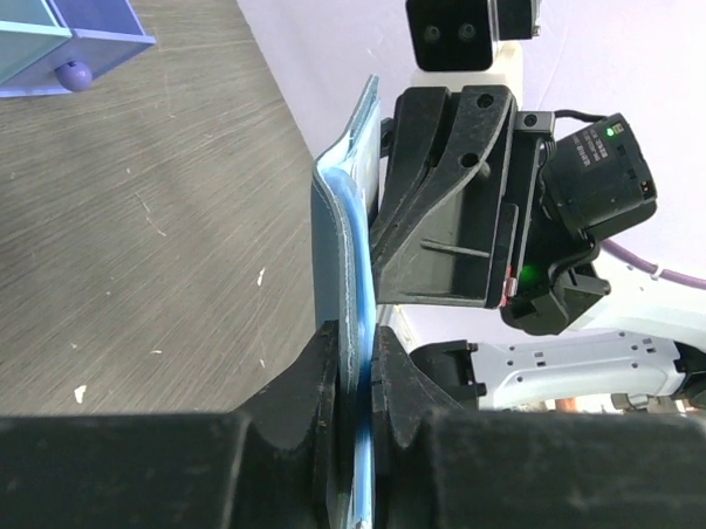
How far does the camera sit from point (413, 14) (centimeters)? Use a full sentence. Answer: Point (413, 14) lies at roughly 24.6 centimeters from the camera.
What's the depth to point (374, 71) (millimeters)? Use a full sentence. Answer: Along the camera's viewing axis, point (374, 71) is 691 millimeters out.
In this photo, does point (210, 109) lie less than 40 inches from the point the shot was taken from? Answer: yes
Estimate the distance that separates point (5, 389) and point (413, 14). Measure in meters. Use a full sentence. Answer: As the crow flies, point (5, 389) to point (413, 14) is 0.272 meters.
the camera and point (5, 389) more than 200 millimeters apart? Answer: yes
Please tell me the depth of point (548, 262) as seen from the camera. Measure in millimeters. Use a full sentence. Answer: The range from the camera to point (548, 262) is 332 millimeters.
